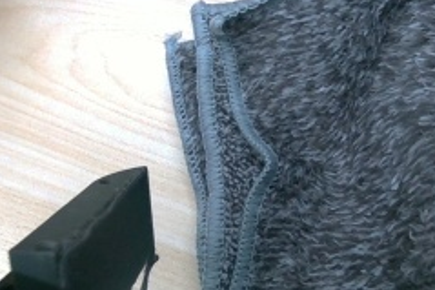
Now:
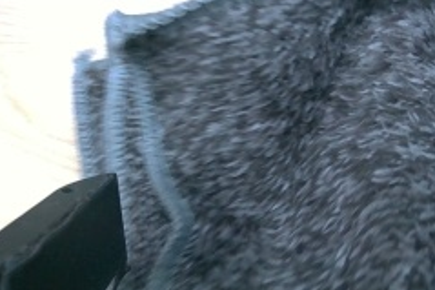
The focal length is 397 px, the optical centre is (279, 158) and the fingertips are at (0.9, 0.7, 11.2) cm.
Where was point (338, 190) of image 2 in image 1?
[389, 135]
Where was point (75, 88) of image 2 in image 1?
[168, 63]
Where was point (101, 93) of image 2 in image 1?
[191, 67]
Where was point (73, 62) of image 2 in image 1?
[164, 44]
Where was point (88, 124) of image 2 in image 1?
[181, 92]
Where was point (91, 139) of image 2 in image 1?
[184, 104]
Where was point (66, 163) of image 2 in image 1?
[161, 125]
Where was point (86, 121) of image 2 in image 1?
[179, 89]
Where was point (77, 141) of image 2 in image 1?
[173, 106]
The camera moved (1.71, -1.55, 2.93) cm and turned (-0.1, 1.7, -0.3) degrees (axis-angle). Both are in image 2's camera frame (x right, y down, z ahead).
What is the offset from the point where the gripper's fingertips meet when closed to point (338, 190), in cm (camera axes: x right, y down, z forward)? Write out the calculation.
Match in image 1: (389, 135)
Lens distortion: small
Without the rotation = (389, 135) rotated by (0.1, -1.7, 0.3) degrees = (377, 135)
Disparity in y = 135 - 190 = -55 px
Pixels from centre = 135 - 158 = -23 px
Depth = (focal length * move down - pixels from centre * move ahead) / disparity = (397 * (-1.55) - (-23) * 2.93) / (-55) = (-615.35 - (-67.39)) / (-55) = -547.96 / (-55) = 10.0 cm
Right of the camera = (x - centre x) * depth / focal length = (338 - 279) * 10.0 / 397 = 1.5 cm
Down from the camera = (y - centre y) * depth / focal length = (190 - 158) * 10.0 / 397 = 0.8 cm
From the fingertips = (right, down, depth) - fingertips = (1.5, 0.8, 10.0) - (0.9, 0.7, 11.2) = (0.6, 0.1, -1.2) cm
Would closing now pinch that exact spot? yes
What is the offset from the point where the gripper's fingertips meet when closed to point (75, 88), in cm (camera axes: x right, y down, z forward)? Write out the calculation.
Match in image 1: (168, 63)
Lens distortion: small
Without the rotation = (168, 63) rotated by (0.1, -1.7, 0.3) degrees = (156, 61)
Disparity in x = 156 - 75 = 81 px
Pixels from centre = 156 - 279 = -123 px
Depth = (focal length * move right - pixels from centre * move ahead) / disparity = (397 * 1.71 - (-123) * 2.93) / 81 = (678.87 - (-360.39)) / 81 = 1039.26 / 81 = 12.8 cm
Right of the camera = (x - centre x) * depth / focal length = (75 - 279) * 12.8 / 397 = -6.6 cm
Down from the camera = (y - centre y) * depth / focal length = (88 - 158) * 12.8 / 397 = -2.3 cm
From the fingertips = (right, down, depth) - fingertips = (-6.6, -2.3, 12.8) - (0.9, 0.7, 11.2) = (-7.5, -3.0, 1.6) cm
Would closing now pinch that exact spot? no
